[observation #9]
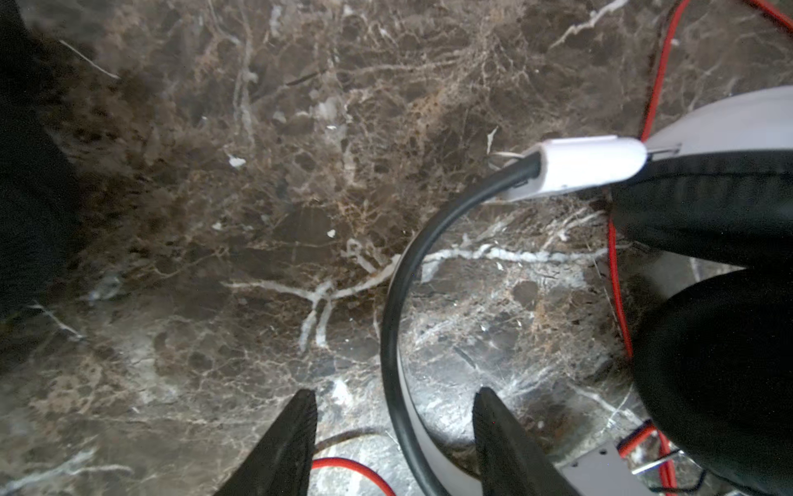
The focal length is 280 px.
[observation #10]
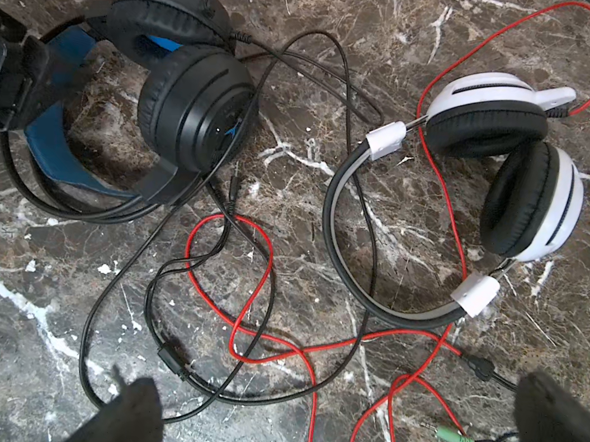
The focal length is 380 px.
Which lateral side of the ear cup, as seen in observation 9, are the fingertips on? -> left
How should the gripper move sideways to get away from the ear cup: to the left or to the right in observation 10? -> left
